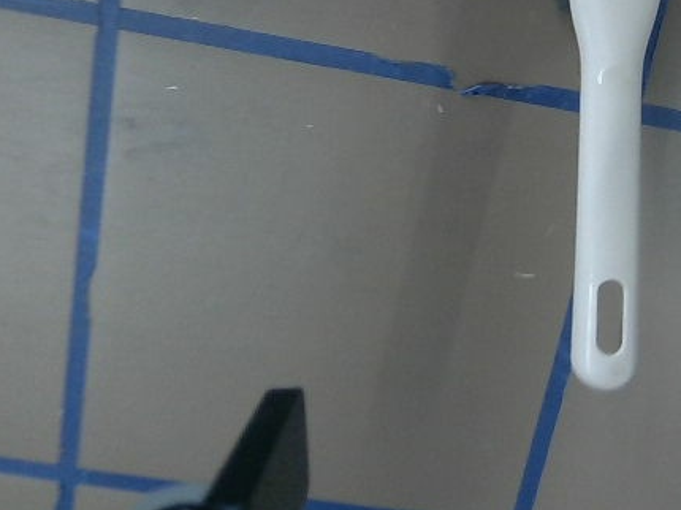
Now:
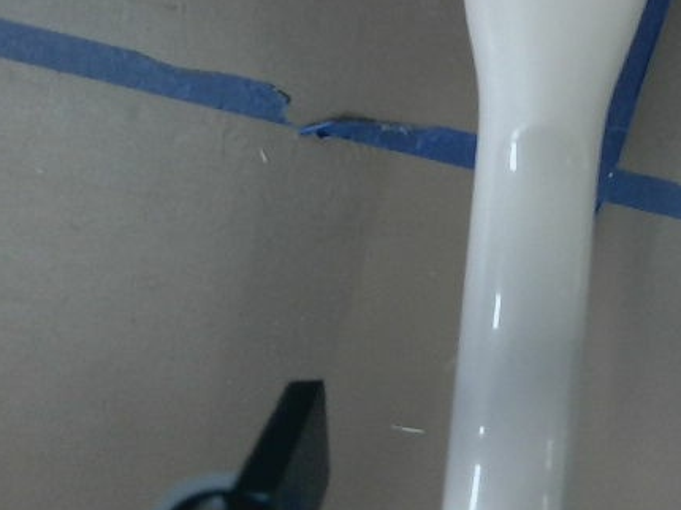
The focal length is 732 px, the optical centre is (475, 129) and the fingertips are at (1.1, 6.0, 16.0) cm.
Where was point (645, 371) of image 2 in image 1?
[665, 227]
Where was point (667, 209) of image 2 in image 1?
[672, 126]
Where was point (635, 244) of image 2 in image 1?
[654, 149]
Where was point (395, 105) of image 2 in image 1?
[514, 74]
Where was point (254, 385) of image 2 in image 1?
[432, 252]
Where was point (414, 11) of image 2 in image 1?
[523, 20]
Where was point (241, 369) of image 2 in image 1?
[424, 242]
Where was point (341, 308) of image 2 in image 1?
[484, 199]
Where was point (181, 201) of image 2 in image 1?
[393, 138]
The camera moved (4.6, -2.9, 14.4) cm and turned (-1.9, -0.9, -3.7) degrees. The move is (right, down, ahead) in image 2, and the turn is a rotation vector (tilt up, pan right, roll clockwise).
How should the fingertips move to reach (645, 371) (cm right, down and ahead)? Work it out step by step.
Match in image 1: (665, 227)
Lens distortion: small
Without the rotation = (665, 227) rotated by (1.9, 0.9, 3.7) degrees = (671, 215)
Parallax in y = 215 - 371 = -156 px
Pixels from centre = 215 - 129 = 86 px
Depth = (focal length × move down - pixels from centre × move ahead) / parallax = (732 × (-2.9) - 86 × 14.4) / (-156) = (-2122.8 - 1238.4) / (-156) = -3361.2 / (-156) = 21.5 cm
Right of the camera = (x - centre x) × depth / focal length = (645 - 475) × 21.5 / 732 = 5.0 cm
Down from the camera = (y - centre y) × depth / focal length = (371 - 129) × 21.5 / 732 = 7.1 cm
Offset = (right, down, depth) - fingertips = (5.0, 7.1, 21.5) - (1.1, 6.0, 16.0) = (3.9, 1.1, 5.5) cm
If I closed now, would that point be between the fingertips? no
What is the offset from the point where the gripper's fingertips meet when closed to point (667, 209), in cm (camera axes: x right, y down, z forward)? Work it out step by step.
Match in image 1: (672, 126)
Lens distortion: small
Without the rotation = (672, 126) rotated by (1.9, 0.9, 3.7) degrees = (685, 115)
Parallax in y = 115 - 209 = -94 px
Pixels from centre = 115 - 129 = -14 px
Depth = (focal length × move down - pixels from centre × move ahead) / parallax = (732 × (-2.9) - (-14) × 14.4) / (-94) = (-2122.8 - (-201.6)) / (-94) = -1921.2 / (-94) = 20.4 cm
Right of the camera = (x - centre x) × depth / focal length = (667 - 475) × 20.4 / 732 = 5.4 cm
Down from the camera = (y - centre y) × depth / focal length = (209 - 129) × 20.4 / 732 = 2.2 cm
Offset = (right, down, depth) - fingertips = (5.4, 2.2, 20.4) - (1.1, 6.0, 16.0) = (4.3, -3.8, 4.4) cm
If I closed now, would that point be between the fingertips? no
